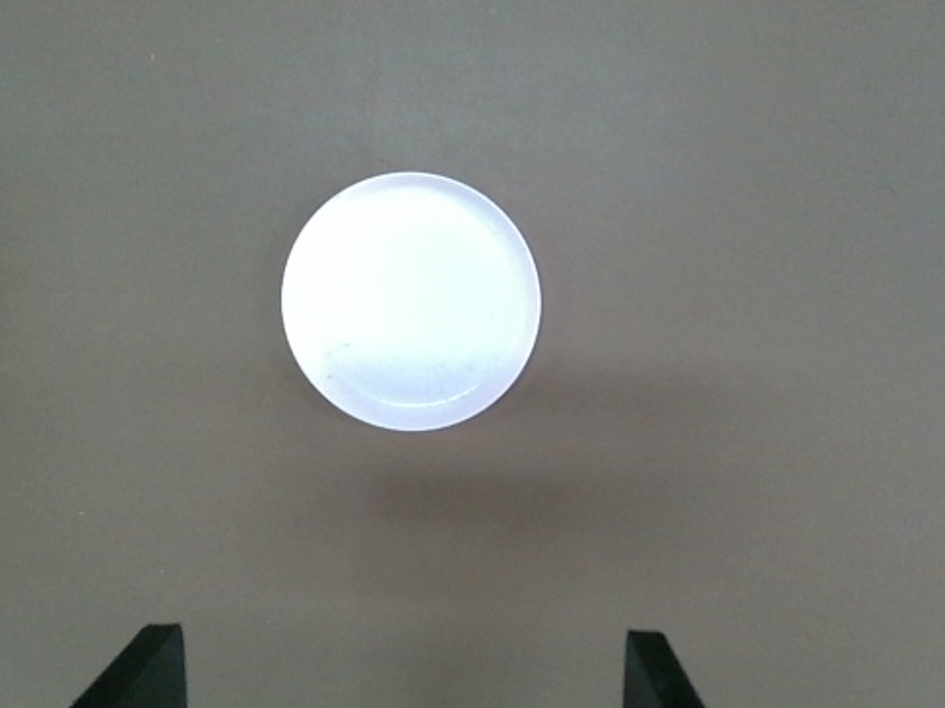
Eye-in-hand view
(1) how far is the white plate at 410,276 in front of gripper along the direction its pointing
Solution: 39.2 centimetres
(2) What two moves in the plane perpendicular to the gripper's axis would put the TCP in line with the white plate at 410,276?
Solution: 2.2 centimetres to the left / 8.7 centimetres up
